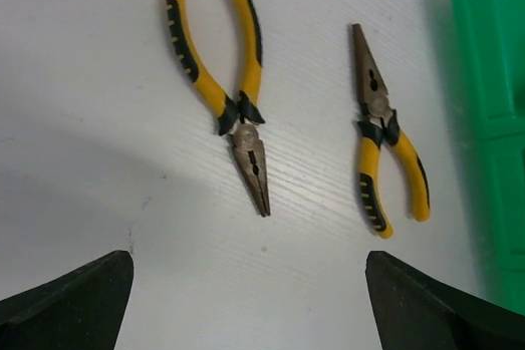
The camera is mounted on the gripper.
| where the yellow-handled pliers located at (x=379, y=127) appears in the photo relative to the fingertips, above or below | above |
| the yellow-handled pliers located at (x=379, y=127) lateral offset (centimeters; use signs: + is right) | 9 |
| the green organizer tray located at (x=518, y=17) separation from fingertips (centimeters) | 34 |
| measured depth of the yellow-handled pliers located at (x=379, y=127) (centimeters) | 30 |
